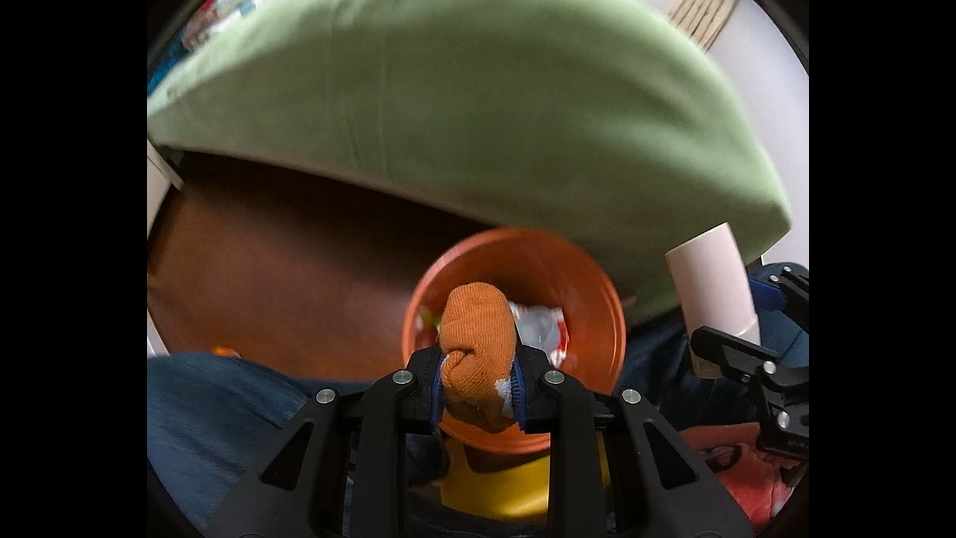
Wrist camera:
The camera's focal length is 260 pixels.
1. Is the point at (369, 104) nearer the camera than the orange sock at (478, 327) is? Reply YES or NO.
NO.
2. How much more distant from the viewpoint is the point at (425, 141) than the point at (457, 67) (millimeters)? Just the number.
59
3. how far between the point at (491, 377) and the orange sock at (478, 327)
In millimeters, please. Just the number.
21
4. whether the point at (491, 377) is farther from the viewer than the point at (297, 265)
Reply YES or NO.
NO.
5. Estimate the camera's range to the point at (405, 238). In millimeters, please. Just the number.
489
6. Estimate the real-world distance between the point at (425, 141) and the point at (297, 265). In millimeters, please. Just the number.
450
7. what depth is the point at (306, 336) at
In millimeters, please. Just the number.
419
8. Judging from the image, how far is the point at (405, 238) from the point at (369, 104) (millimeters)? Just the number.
352
